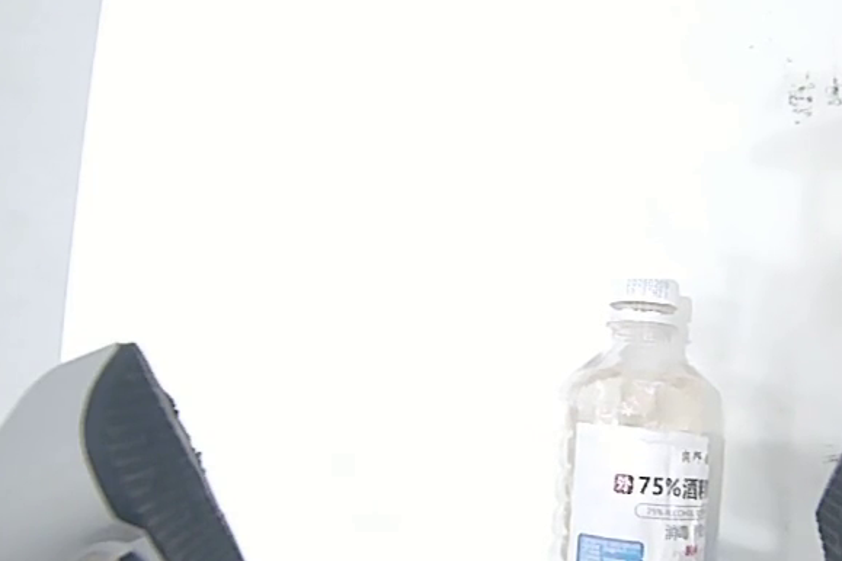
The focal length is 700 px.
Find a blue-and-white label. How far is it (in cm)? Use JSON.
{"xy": [640, 486], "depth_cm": 26.9}
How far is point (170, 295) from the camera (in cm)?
39.1
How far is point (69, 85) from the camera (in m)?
1.148
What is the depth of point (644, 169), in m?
0.337
